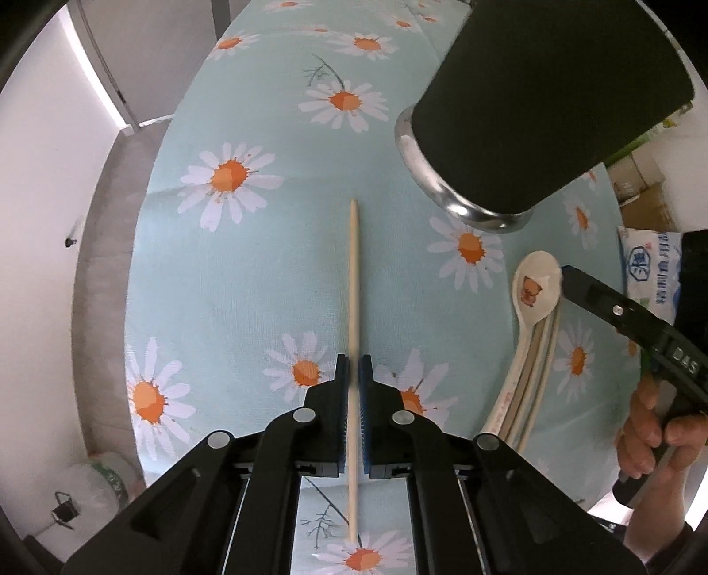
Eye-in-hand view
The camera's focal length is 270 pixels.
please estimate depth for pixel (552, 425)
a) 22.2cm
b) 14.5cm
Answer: b
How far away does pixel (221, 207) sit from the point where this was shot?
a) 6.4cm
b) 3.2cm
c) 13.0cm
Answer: c
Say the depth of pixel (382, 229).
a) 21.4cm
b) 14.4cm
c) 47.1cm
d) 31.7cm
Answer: b
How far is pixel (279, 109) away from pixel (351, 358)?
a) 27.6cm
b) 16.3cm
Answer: b
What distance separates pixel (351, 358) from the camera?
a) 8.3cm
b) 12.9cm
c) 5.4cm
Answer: b
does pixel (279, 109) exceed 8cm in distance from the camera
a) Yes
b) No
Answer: a
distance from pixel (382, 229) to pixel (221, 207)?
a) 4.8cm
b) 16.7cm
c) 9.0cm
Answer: c
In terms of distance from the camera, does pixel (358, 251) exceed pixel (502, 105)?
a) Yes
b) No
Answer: a
